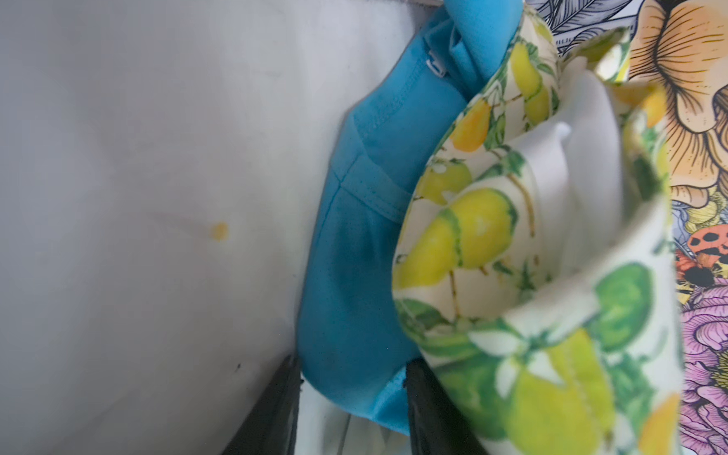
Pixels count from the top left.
(1) Camera-to-cloth at pixel (367,231) range, in centimeters?
Solution: 10.4 cm
(2) which one is more distant point (683,160) or point (238,12)
Solution: Point (683,160)
(3) Measure the straight-line distance from the cloth at pixel (367,231) to point (292,123). (Unit: centimeters)
Solution: 4.4 cm
